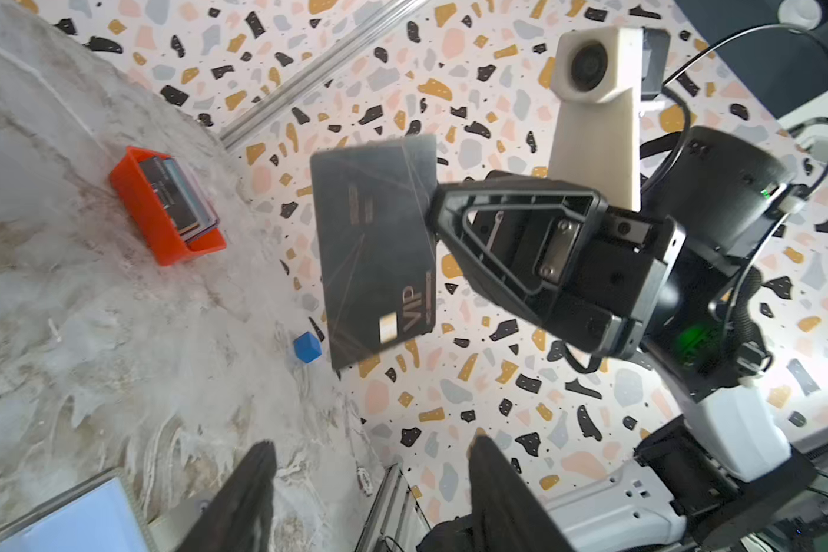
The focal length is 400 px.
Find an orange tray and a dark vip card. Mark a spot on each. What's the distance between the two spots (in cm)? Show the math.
Orange tray: at (172, 248), depth: about 42.8 cm
Dark vip card: at (372, 182), depth: about 14.9 cm
Offset across the image: about 21.6 cm
Depth offset = 42.8 - 14.9 = 27.9 cm
Total distance = sqrt(offset across the image^2 + depth offset^2) = sqrt(21.6^2 + 27.9^2) = 35.3 cm
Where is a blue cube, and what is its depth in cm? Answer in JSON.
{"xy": [305, 344], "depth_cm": 62.4}
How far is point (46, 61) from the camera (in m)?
0.45
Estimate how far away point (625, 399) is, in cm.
71.5
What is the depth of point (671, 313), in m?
0.26
